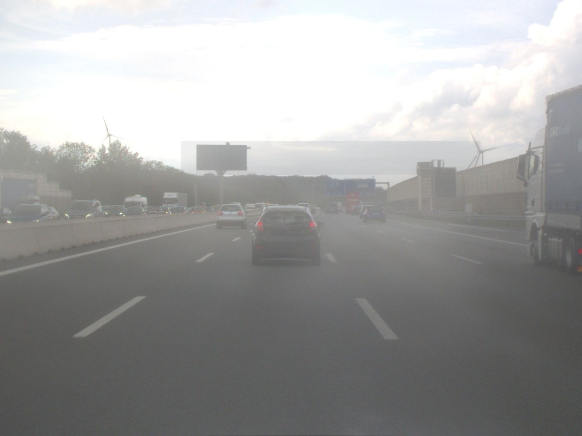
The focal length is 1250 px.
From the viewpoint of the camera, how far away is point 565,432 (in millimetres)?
8268

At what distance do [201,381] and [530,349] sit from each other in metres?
4.00

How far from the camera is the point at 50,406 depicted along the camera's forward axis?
30.4ft

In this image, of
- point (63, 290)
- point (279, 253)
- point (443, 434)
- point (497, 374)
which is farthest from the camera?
point (279, 253)

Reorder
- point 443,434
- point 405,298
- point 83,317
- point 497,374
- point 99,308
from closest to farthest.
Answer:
point 443,434, point 497,374, point 83,317, point 99,308, point 405,298

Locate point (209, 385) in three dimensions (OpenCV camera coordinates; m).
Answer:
(-0.67, 1.37, 10.24)

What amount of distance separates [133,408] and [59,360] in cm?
289

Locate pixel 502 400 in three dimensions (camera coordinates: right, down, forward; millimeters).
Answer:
(1619, 1395, 9552)

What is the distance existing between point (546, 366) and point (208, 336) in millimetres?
4015

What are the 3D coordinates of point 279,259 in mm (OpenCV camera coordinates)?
(-255, 965, 28985)

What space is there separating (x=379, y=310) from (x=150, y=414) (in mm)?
9043

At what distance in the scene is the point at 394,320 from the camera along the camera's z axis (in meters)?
16.0

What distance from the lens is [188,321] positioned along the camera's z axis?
619 inches

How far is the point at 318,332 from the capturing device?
14.5 meters

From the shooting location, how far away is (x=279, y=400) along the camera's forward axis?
30.9 ft

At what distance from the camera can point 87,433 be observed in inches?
321

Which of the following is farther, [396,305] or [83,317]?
[396,305]

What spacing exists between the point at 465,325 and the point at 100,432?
8167 mm

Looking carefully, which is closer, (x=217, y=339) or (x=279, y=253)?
(x=217, y=339)

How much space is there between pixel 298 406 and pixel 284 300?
1000 centimetres

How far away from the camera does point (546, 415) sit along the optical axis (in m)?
8.93

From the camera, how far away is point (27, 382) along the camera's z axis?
10499mm
